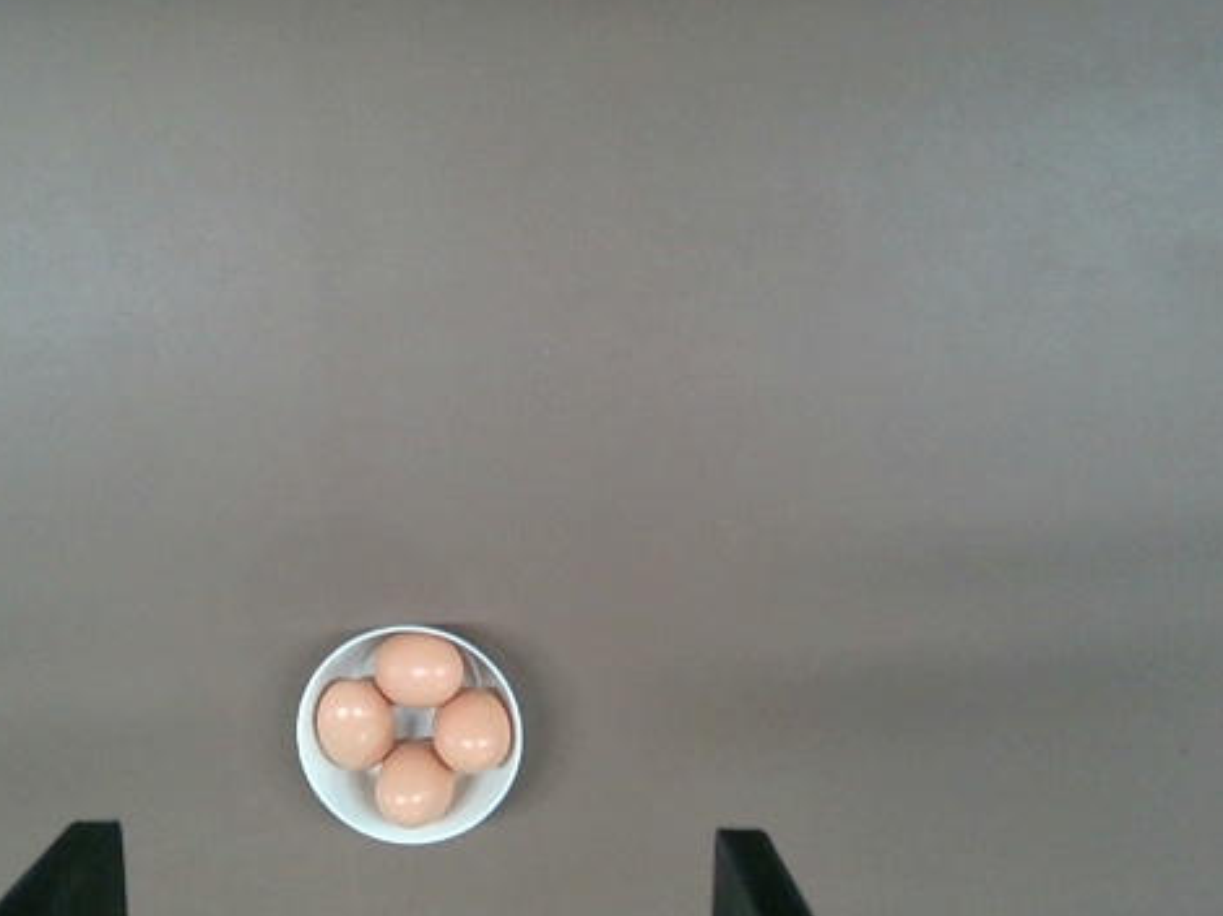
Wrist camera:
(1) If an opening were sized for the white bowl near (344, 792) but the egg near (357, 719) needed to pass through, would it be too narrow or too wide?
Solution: Too wide
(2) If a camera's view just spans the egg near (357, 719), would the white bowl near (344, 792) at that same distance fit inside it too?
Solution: No
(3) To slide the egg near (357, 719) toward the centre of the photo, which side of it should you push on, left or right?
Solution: Left
